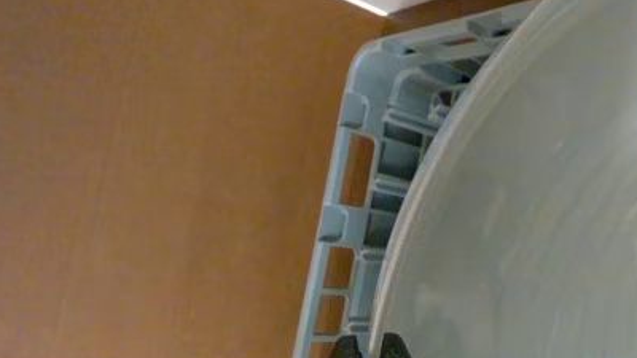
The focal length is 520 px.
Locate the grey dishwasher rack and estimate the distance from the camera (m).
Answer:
[344, 228], 0.430 m

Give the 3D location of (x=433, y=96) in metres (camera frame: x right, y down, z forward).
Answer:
(0.099, -0.071, 0.435)

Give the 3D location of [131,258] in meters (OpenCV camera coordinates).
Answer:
(-0.165, 0.071, 0.480)

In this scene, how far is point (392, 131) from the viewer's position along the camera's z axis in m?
0.442

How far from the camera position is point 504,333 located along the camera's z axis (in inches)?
4.97

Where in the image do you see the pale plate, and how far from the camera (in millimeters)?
[629,212], 130 millimeters

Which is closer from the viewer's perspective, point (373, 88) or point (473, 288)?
point (473, 288)

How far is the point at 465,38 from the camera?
1.103ft

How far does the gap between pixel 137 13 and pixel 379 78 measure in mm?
220

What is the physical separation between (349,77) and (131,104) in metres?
0.194

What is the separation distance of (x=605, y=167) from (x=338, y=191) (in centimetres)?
30.7

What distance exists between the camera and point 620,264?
0.132 metres

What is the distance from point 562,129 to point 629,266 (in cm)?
4.7

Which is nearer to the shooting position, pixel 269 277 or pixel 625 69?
pixel 625 69

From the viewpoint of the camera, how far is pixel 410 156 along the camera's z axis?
44.9cm

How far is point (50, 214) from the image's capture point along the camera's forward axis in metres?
0.449

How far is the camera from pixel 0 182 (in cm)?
43.3

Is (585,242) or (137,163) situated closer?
(585,242)

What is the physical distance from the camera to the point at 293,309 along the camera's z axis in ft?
1.824
